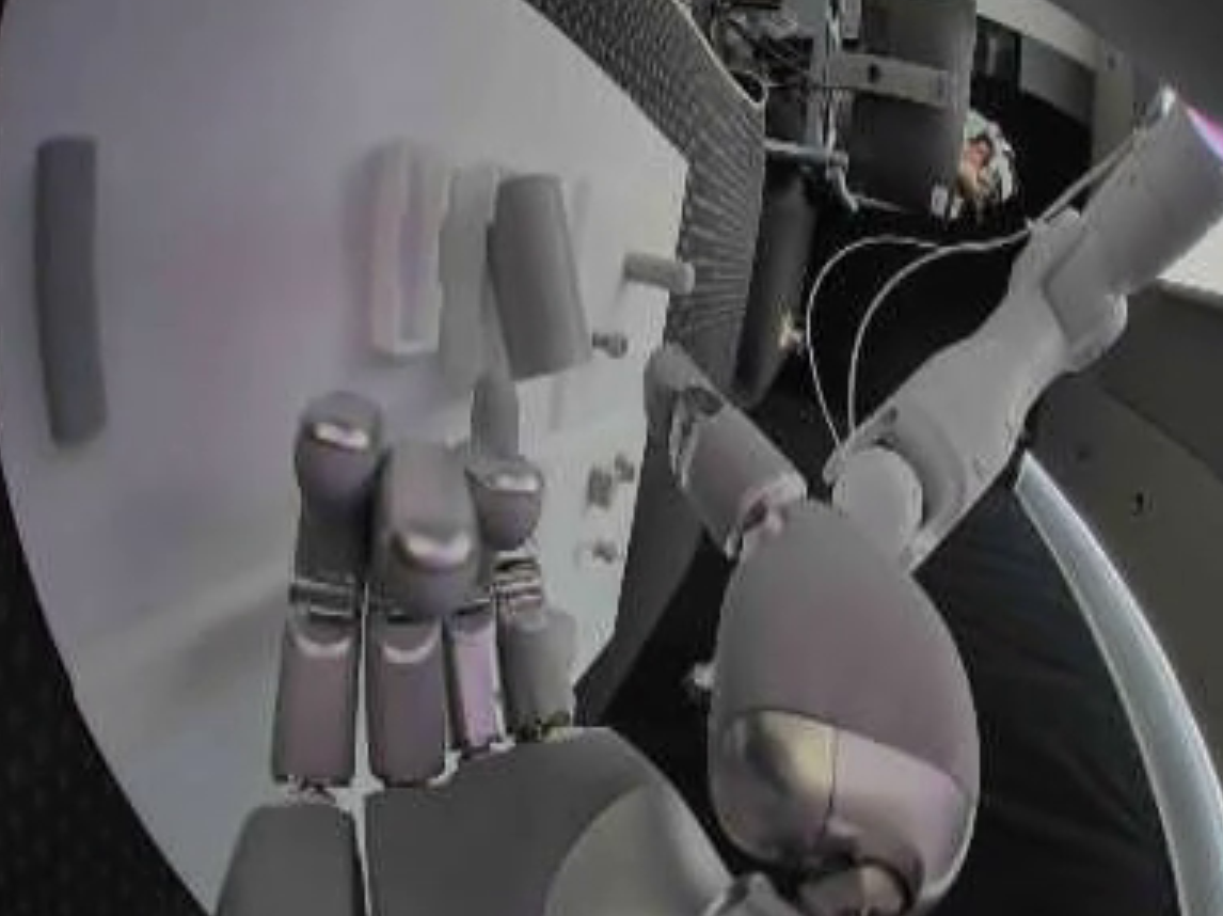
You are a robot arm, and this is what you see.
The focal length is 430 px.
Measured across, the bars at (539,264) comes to 1.3 inches.
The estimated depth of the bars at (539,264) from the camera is 5.7 inches.
